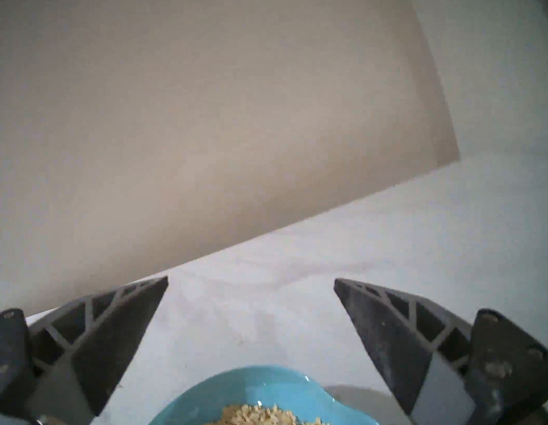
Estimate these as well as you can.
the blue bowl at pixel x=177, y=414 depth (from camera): 230 mm.
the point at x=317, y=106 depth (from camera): 865 mm.
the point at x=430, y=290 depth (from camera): 338 mm.
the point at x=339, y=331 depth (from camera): 332 mm.
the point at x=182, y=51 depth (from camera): 789 mm.
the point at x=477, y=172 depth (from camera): 654 mm.
